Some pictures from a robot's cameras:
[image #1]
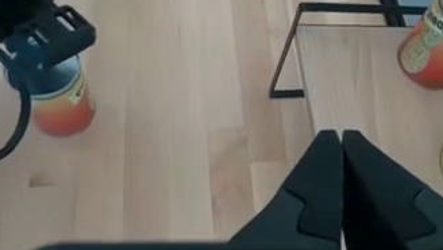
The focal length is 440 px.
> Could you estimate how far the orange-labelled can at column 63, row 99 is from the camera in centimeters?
Roughly 47.5 centimeters
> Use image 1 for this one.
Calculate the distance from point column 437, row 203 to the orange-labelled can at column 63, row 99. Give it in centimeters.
Roughly 45.4 centimeters
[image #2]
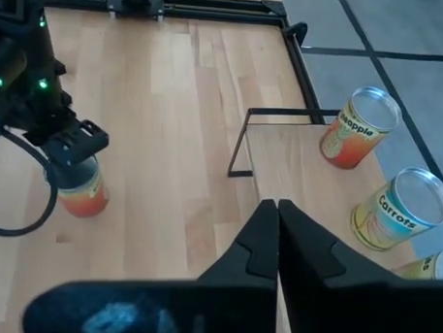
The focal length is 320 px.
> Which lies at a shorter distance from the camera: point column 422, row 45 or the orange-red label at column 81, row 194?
The orange-red label at column 81, row 194
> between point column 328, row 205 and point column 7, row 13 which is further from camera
Point column 328, row 205
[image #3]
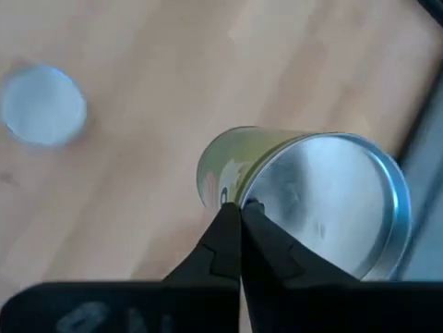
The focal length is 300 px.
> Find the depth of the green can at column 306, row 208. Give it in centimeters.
Roughly 13.3 centimeters
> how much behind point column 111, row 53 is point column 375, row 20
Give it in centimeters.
Roughly 13.1 centimeters
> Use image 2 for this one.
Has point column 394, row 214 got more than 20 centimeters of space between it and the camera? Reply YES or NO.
YES
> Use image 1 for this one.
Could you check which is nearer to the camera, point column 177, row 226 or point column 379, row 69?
Point column 379, row 69
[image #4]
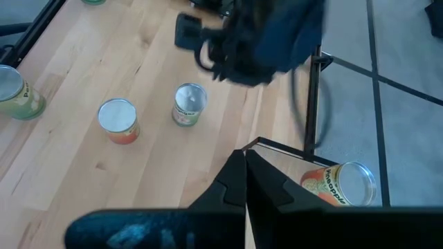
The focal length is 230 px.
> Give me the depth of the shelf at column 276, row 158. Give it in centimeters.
Roughly 42.1 centimeters
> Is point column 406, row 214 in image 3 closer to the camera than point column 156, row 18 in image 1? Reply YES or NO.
YES
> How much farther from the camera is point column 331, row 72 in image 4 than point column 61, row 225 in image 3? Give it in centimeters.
158.4 centimeters
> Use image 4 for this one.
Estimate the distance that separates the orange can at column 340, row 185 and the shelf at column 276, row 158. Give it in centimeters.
Roughly 11.9 centimeters
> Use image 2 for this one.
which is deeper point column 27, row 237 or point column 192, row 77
Point column 192, row 77
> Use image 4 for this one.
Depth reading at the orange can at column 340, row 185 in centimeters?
Roughly 33.0 centimeters
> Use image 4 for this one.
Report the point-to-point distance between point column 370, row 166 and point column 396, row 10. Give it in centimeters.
Roughly 201.8 centimeters
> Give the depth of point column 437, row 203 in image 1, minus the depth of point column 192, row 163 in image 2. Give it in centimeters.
-51.3 centimeters
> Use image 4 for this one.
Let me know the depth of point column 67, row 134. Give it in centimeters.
Roughly 47.1 centimeters
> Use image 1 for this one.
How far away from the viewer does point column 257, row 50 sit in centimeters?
Roughly 60.3 centimeters
